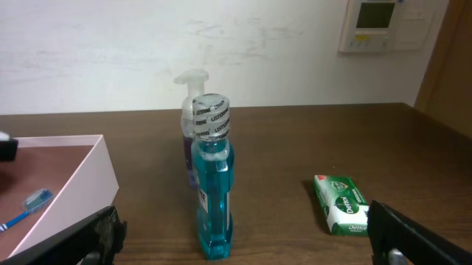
Query: If motion from the teal mouthwash bottle at (212, 147)'s position to the green soap packet at (344, 206)'s position continued one more equal step, would it end up to the right or left of the green soap packet at (344, 206)?
1: right 2: left
Result: 1
Query: If a robot asked for the rightmost of the green soap packet at (344, 206) and the teal mouthwash bottle at (212, 147) picked the green soap packet at (344, 206), did it make a mistake?
1: no 2: yes
Result: 1
